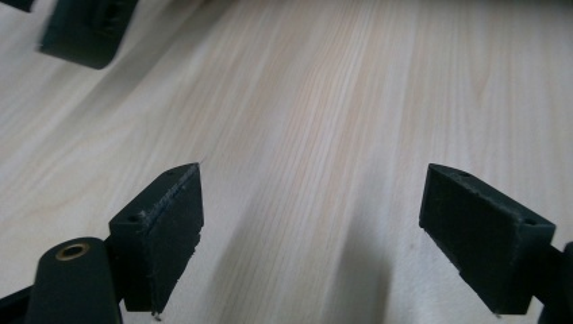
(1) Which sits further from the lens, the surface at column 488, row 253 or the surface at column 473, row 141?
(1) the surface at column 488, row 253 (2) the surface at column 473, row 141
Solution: 2
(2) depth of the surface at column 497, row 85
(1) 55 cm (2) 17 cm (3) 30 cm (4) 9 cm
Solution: 2
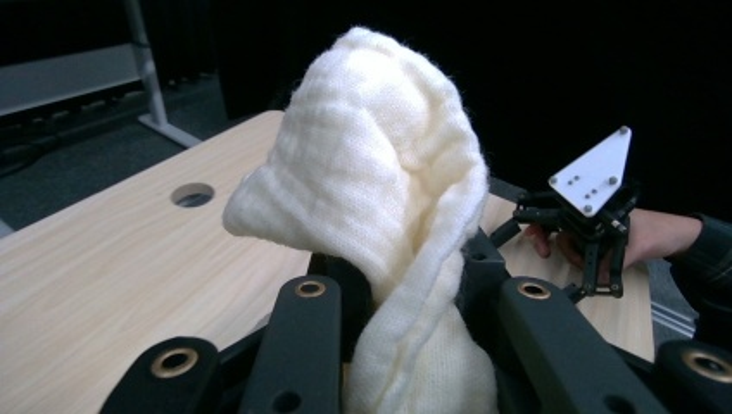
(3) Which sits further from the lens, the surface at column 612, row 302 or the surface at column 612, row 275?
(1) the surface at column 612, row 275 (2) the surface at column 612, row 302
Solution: 2
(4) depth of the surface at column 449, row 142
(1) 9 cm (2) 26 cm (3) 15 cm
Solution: 1
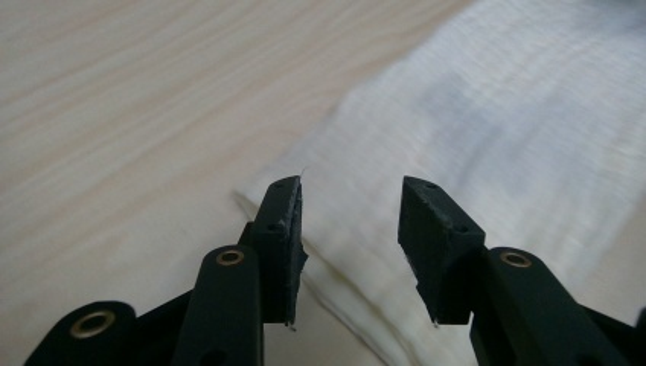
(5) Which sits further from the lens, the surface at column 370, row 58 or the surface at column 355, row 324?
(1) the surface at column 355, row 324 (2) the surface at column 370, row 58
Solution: 2
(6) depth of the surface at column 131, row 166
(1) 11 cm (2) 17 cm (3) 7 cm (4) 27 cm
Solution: 2
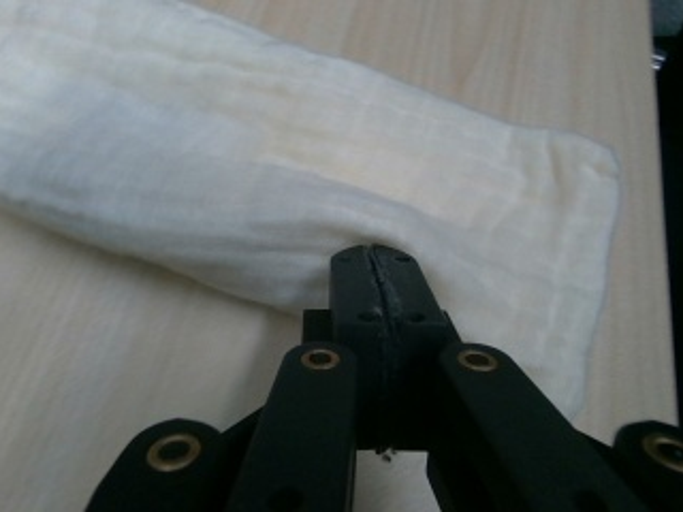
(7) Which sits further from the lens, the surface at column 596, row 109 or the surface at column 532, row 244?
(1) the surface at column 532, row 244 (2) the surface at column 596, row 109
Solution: 2
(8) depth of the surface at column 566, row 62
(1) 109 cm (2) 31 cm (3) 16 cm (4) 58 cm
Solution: 3
